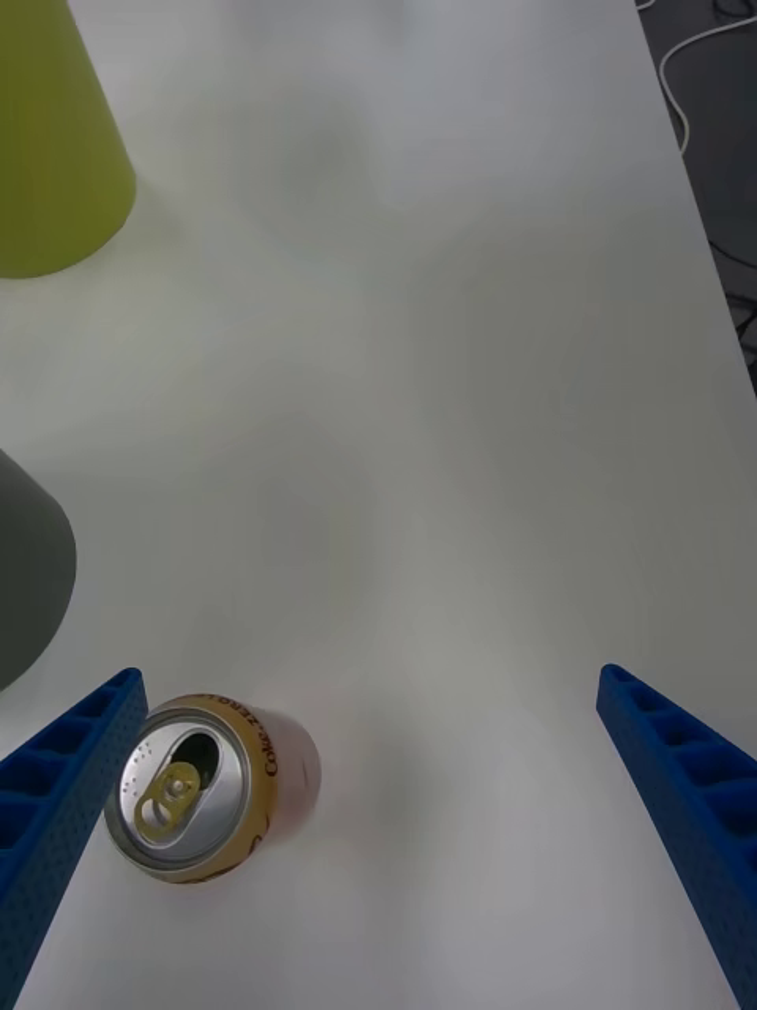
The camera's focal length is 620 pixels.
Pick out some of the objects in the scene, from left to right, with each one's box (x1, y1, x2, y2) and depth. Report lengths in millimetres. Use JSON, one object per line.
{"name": "yellow-green cup", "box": [0, 0, 136, 278], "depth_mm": 428}
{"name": "gold soda can", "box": [104, 693, 320, 884], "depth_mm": 218}

